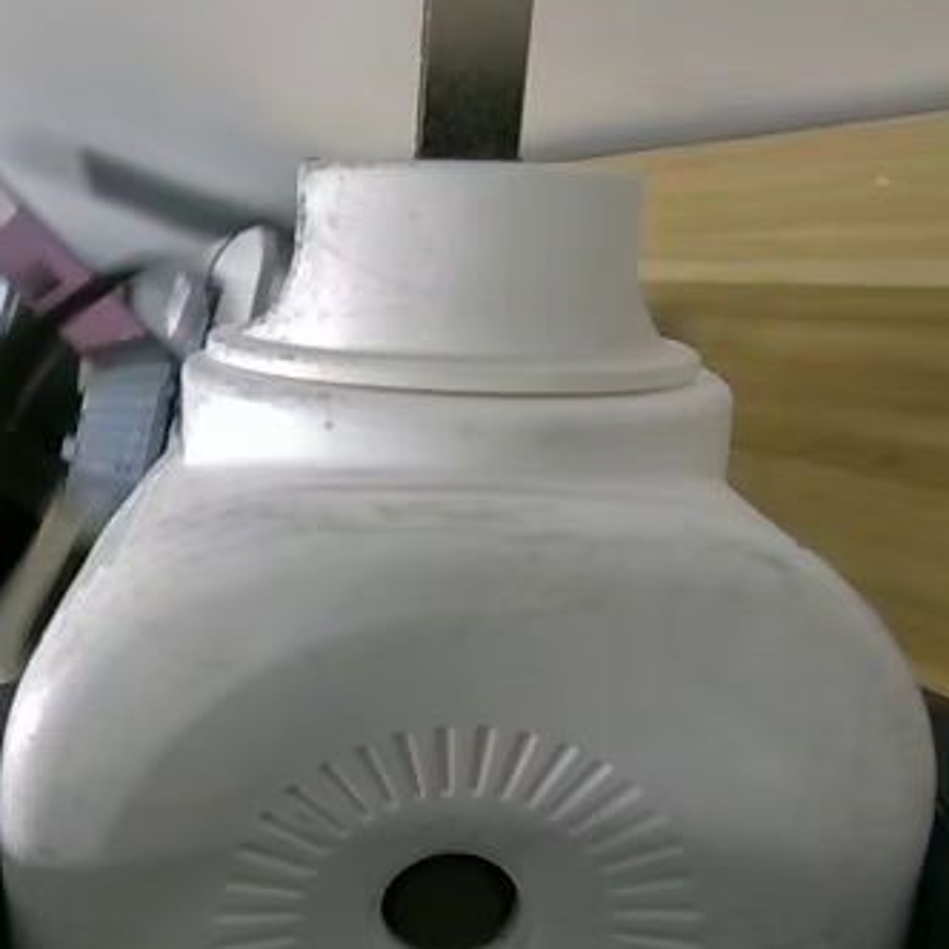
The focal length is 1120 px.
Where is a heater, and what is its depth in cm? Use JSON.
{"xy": [461, 856], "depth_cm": 6.8}
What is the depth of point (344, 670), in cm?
6.3
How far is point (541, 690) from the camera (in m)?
0.064
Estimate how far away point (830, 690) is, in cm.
6.4
